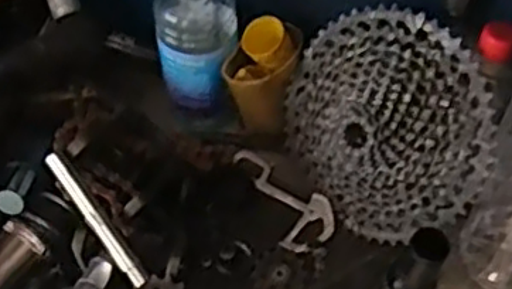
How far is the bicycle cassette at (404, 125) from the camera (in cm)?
67.1
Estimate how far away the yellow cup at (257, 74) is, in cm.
74.6
